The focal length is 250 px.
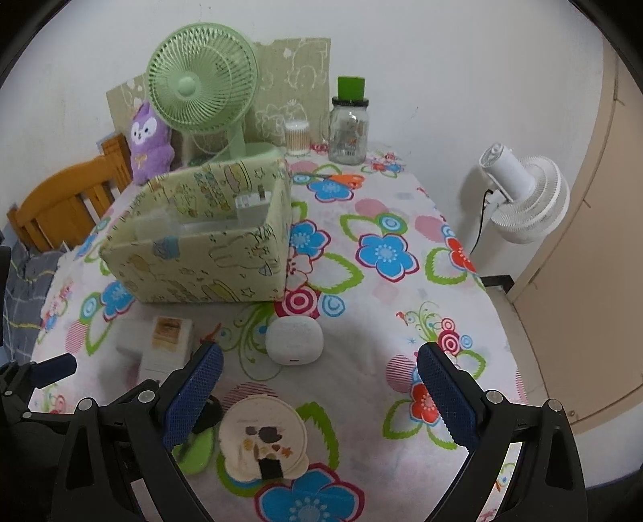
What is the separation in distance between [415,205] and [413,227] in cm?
6.4

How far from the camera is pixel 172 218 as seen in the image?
9.33 inches

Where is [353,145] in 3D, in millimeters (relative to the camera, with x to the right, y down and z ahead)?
(65, -254, 436)

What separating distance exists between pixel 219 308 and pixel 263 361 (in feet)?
0.27

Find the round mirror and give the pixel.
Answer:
(263, 435)

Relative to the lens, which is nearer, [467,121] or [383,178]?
[383,178]

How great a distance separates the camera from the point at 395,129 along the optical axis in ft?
1.79

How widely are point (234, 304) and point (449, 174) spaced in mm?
717

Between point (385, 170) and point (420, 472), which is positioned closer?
point (420, 472)

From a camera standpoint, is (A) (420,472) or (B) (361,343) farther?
(B) (361,343)

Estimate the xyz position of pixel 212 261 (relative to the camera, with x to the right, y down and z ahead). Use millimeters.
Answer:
(-93, -12, 201)

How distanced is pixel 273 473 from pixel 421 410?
13.6cm

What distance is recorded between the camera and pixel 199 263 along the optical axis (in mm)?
201

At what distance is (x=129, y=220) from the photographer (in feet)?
0.75

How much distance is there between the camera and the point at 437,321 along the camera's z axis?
242 mm

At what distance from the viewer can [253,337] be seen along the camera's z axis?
9.19 inches

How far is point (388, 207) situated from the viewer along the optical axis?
14.75 inches

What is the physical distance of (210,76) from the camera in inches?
9.92
